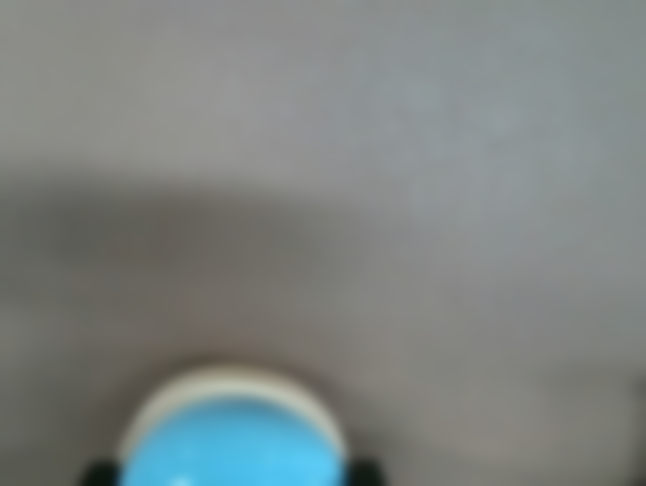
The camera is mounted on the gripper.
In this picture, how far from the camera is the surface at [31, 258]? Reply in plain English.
The surface at [31, 258] lies at roughly 15.7 cm from the camera.
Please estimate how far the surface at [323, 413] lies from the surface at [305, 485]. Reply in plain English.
The distance separating the surface at [323, 413] and the surface at [305, 485] is roughly 2.6 cm.
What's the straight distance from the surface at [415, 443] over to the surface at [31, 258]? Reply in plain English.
Going straight from the surface at [415, 443] to the surface at [31, 258] covers 12.1 cm.
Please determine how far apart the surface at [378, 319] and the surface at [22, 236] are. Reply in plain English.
distance from the surface at [378, 319] to the surface at [22, 236] is roughly 10.2 cm
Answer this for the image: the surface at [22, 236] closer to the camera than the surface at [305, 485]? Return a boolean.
False
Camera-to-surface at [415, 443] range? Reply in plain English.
The depth of the surface at [415, 443] is 17.2 cm.
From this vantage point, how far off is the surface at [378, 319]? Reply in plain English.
The surface at [378, 319] lies at roughly 16.8 cm from the camera.
